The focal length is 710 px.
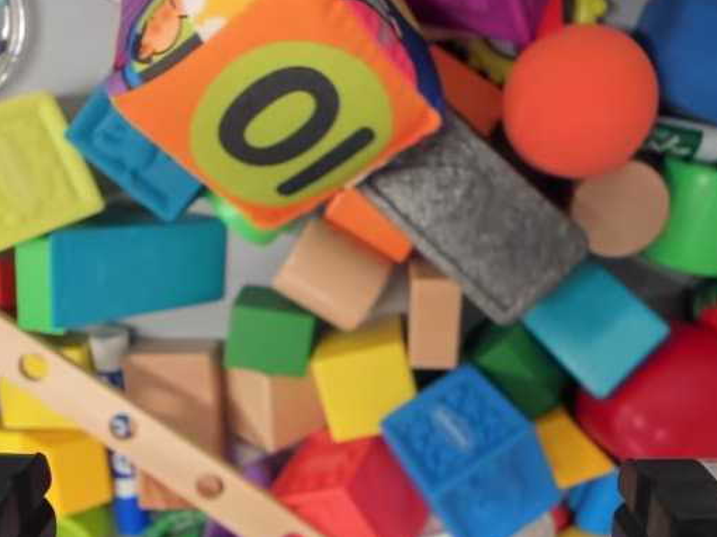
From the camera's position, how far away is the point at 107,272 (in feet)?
1.068

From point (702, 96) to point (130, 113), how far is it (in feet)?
0.740

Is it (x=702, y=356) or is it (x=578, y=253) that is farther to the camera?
(x=702, y=356)

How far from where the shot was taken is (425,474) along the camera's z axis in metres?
0.303

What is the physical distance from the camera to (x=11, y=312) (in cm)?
34.6

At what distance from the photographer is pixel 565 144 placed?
27.7 cm

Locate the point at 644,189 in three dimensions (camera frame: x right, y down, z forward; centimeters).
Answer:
(12.3, -3.4, 30.6)

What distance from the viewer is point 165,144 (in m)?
0.224

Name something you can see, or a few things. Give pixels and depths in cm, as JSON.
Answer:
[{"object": "glossy red plastic ball", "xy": [686, 397], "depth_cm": 30.8}]

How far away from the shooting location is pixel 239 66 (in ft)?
0.693

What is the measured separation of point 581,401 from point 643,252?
2.98 inches

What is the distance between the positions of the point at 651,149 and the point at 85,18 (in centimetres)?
27.0

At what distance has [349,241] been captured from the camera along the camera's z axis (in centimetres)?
33.5

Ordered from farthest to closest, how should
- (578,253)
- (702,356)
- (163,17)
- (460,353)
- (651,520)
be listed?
1. (460,353)
2. (702,356)
3. (578,253)
4. (163,17)
5. (651,520)

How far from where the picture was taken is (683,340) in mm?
321

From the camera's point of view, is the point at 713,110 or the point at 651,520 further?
the point at 713,110

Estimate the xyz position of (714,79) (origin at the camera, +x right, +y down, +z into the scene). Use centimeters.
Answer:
(14.4, -7.6, 29.0)

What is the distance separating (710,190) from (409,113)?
0.155 m
